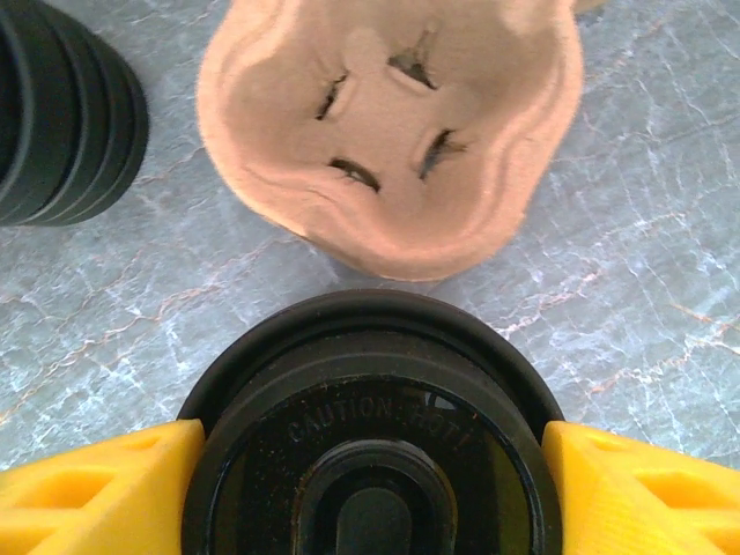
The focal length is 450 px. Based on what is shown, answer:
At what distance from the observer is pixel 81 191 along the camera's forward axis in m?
0.17

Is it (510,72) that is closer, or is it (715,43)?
(510,72)

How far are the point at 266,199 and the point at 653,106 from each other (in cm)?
18.5

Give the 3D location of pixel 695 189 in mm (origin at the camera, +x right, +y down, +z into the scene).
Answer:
(149, -39, 208)

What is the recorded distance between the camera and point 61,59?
15.0 cm

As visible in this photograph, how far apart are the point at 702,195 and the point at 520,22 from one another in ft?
0.43

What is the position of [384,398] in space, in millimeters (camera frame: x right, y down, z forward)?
(2, 22, 80)

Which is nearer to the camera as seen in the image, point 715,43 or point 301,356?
point 301,356

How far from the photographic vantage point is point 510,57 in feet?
0.49

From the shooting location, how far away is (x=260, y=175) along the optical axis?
0.13 metres

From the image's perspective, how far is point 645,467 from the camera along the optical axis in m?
0.07

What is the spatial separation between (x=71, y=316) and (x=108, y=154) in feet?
0.25

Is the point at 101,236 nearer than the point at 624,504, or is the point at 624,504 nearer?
the point at 624,504

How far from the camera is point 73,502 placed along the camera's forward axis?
0.234ft

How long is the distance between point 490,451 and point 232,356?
5.3 cm

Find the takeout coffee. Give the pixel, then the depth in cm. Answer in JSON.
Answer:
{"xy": [370, 441], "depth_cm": 7.9}

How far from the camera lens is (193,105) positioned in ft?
0.66

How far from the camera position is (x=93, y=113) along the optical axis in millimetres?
163
